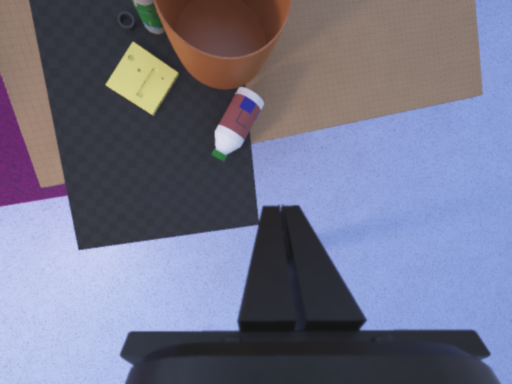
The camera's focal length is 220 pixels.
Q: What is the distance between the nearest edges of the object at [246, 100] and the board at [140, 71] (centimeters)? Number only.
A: 13
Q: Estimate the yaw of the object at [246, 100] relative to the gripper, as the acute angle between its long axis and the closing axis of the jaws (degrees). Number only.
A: 60
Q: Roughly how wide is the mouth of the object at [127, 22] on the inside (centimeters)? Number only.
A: 2
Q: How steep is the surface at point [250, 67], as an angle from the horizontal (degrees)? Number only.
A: 88
